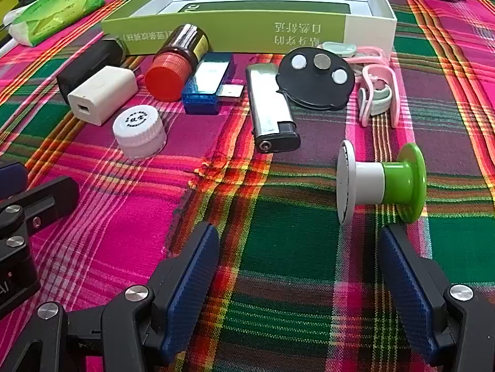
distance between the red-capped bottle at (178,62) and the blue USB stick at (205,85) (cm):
2.4
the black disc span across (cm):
4.6
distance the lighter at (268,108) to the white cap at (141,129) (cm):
6.8
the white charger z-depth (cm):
17.2
